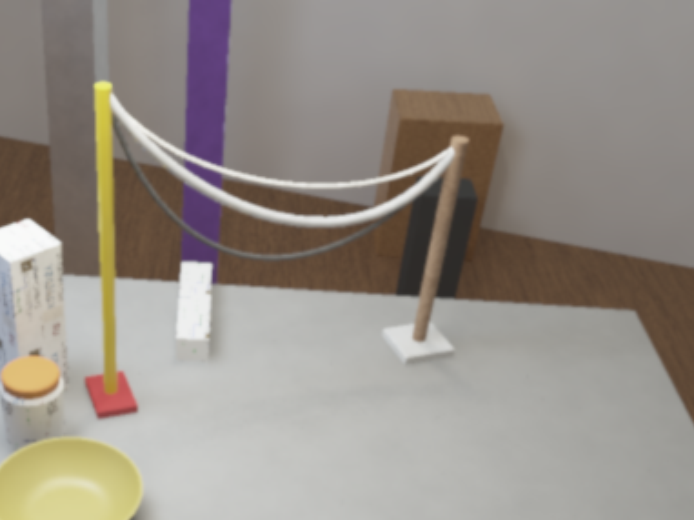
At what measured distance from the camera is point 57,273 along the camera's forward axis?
1155mm

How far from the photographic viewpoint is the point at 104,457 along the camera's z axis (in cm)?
111.0

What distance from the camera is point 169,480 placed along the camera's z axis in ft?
3.714

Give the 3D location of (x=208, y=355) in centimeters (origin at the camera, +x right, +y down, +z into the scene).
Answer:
(-18.8, 12.9, 133.5)

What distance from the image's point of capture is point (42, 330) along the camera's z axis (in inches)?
46.22

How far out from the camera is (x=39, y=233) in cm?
115.2

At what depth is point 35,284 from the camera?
113.6cm

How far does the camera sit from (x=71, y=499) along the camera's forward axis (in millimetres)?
1079

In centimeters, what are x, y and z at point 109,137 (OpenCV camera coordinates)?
(-25.4, -13.3, 105.7)

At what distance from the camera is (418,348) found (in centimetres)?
140.3

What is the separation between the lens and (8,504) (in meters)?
1.040

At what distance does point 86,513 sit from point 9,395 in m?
0.167

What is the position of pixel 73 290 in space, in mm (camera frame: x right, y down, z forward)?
(-410, 42, 1453)

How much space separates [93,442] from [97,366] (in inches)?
8.06
